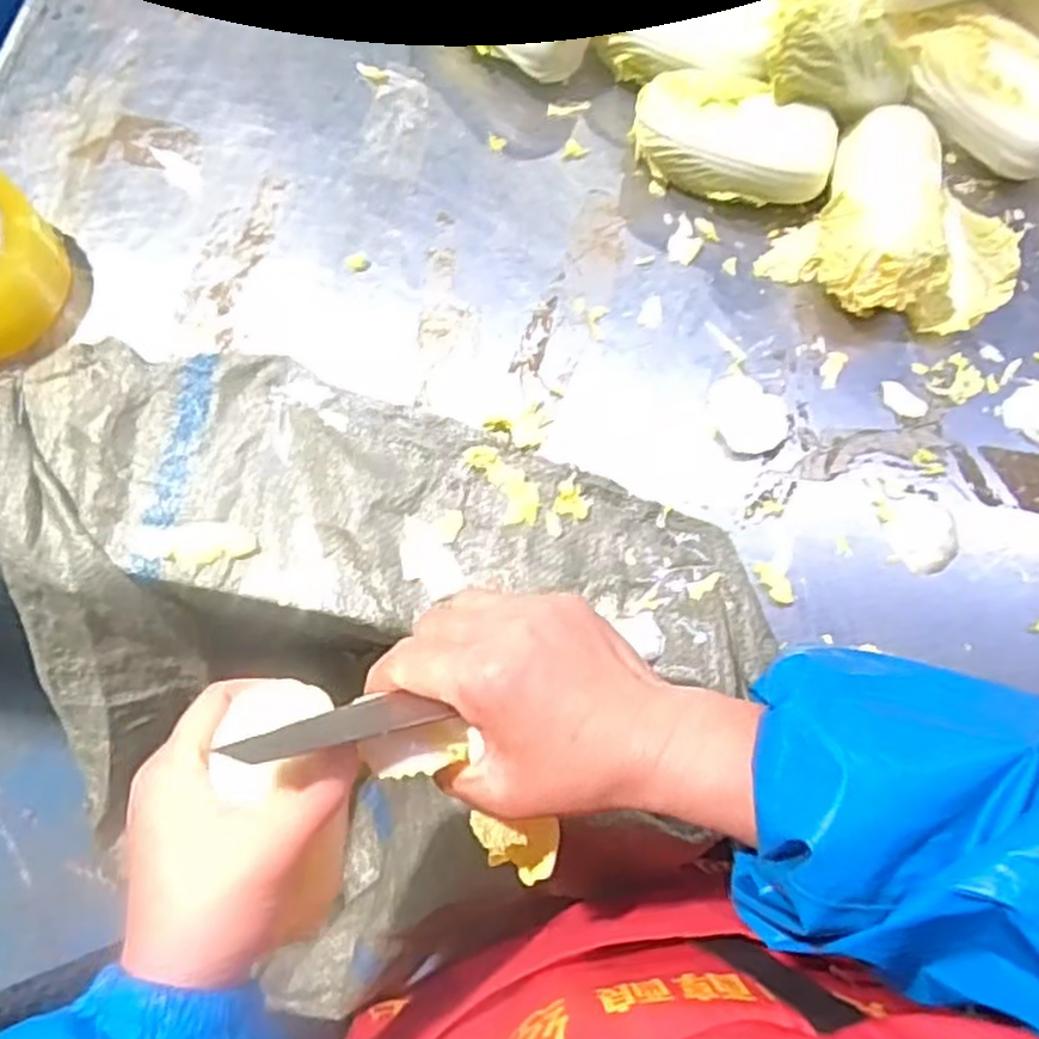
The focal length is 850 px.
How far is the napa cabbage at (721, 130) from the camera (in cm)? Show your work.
Opposite edges: (632, 123), (834, 154)
Real size ≈ 14.2 cm
Apparent size = √((834 - 632)² + (154 - 123)²) = 204 px
Distance from the camera = focal length · real size / apparent size = 850 · 14.2 / 204 = 59.2 cm
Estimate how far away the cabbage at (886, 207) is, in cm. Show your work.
Opposite edges: (831, 169), (1013, 295)
Real size ≈ 14.9 cm
Apparent size = √((1013 - 831)² + (295 - 169)²) = 221 px
Distance from the camera = focal length · real size / apparent size = 850 · 14.9 / 221 = 57.3 cm
